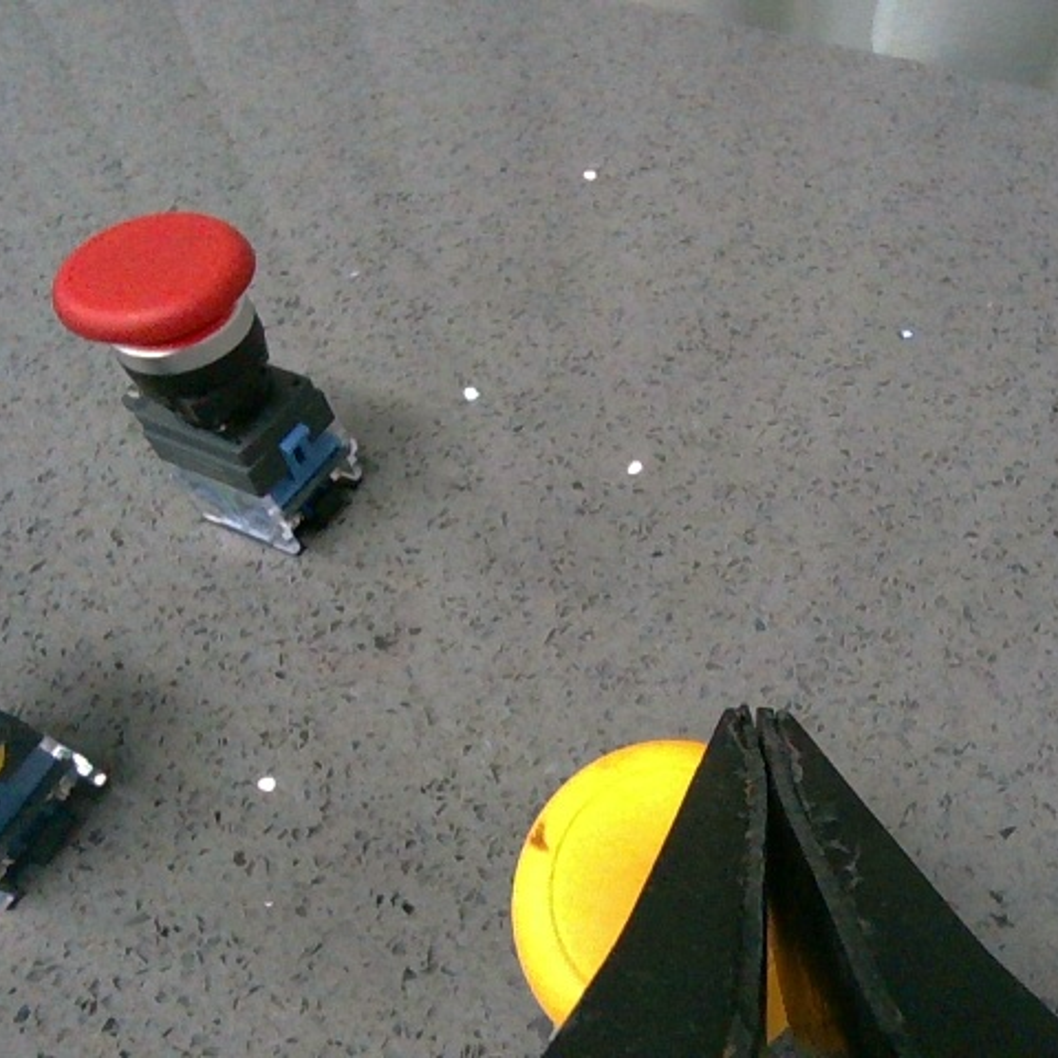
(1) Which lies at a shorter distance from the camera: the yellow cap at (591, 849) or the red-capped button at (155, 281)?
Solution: The yellow cap is the nearer one.
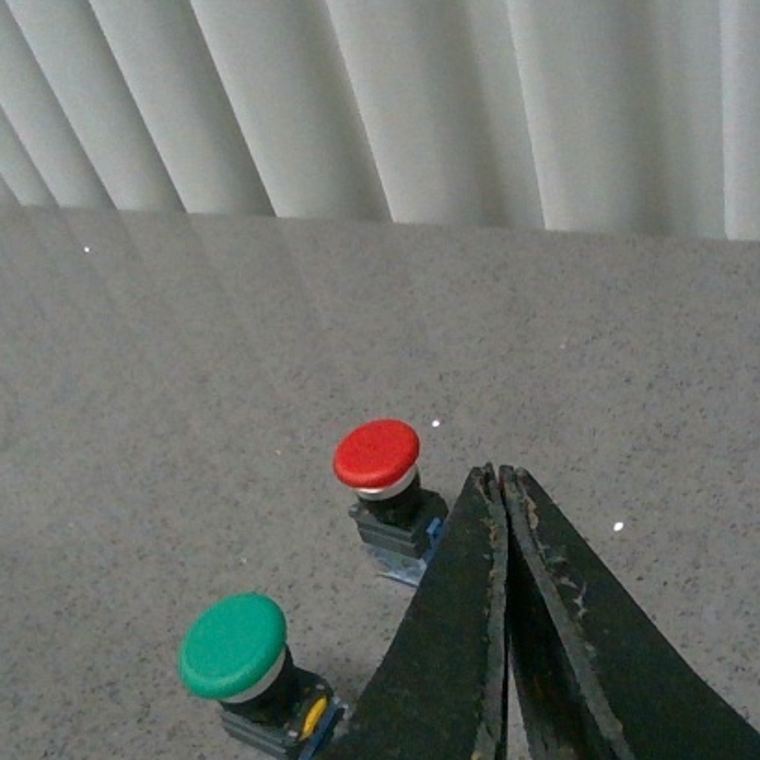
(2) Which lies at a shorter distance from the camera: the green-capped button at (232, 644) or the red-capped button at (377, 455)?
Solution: The green-capped button is the nearer one.
